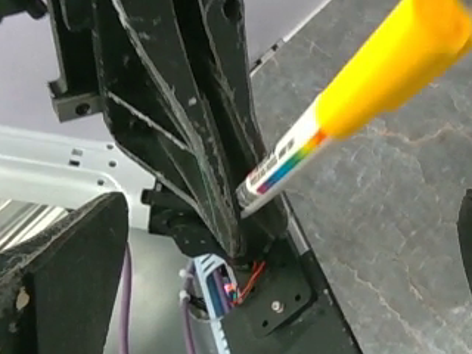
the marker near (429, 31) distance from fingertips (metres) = 0.076
